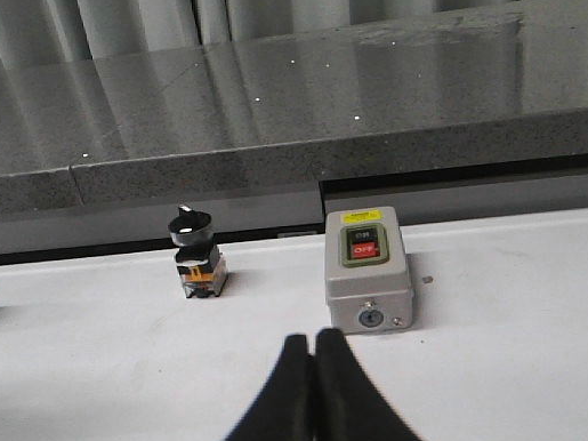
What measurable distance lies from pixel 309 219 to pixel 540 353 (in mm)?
249

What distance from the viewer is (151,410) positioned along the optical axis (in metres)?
0.363

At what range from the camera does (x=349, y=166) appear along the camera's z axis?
0.492m

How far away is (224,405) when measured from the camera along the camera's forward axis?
1.171 feet

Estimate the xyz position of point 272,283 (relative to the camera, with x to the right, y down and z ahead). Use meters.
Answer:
(-0.018, 0.053, 0.470)

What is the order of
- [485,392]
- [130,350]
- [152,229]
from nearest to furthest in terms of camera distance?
[485,392], [130,350], [152,229]

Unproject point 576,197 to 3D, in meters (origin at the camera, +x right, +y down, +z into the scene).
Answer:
(0.251, -0.021, 0.498)

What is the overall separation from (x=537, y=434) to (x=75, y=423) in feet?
0.905

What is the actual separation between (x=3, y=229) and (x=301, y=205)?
296mm

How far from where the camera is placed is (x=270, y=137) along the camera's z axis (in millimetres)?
512

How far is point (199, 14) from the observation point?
1.066 meters

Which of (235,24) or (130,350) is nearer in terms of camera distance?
(130,350)

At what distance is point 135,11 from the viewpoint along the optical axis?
1.096 meters

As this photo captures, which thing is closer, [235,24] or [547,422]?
[547,422]

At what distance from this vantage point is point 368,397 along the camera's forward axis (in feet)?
0.279

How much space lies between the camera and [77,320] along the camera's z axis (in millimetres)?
469

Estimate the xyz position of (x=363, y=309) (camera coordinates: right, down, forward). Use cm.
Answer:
(4.7, 6.0, 37.8)

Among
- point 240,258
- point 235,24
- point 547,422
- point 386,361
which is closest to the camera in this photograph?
point 547,422

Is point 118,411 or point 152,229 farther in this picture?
point 152,229

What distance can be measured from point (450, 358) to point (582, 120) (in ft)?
0.767

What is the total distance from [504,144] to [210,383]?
30.2 centimetres

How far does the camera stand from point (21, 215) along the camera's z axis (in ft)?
1.821

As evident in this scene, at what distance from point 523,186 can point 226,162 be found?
0.870ft
